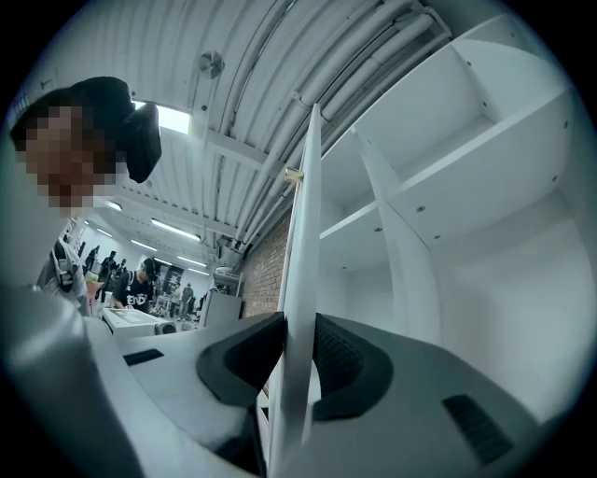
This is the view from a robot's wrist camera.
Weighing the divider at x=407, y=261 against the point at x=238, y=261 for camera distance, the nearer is the divider at x=407, y=261.
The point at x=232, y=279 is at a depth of 2.741 metres.
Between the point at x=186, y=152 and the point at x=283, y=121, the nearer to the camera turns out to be the point at x=283, y=121.
